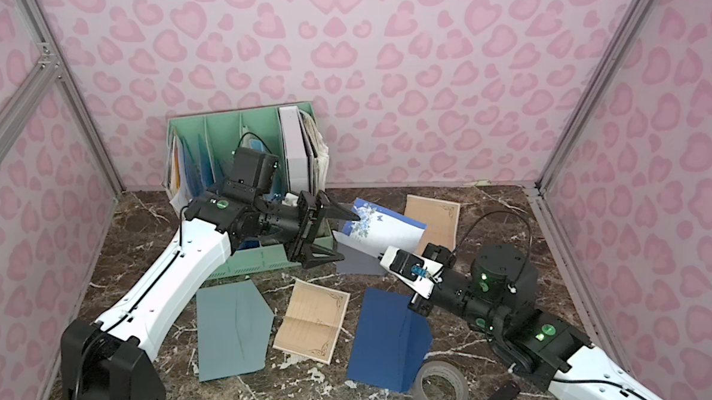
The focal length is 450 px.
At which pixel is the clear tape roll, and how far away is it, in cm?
(439, 390), 87.9 cm
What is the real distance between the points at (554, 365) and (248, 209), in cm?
41.3
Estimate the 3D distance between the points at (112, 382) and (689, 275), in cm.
97.3
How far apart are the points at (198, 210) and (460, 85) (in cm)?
73.9
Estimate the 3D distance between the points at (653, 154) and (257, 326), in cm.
88.3
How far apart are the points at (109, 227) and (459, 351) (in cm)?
90.3
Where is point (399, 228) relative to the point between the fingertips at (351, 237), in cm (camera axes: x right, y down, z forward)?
8.1, -1.6, 0.3
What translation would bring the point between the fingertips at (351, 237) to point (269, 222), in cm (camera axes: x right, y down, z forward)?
-13.0, -2.5, -6.0
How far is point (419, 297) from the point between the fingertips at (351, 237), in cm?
16.4
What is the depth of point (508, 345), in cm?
54.3
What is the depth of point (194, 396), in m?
0.878
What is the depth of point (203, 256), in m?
0.541
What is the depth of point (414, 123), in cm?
112.8
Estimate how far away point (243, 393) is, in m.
0.879
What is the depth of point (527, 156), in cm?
120.7
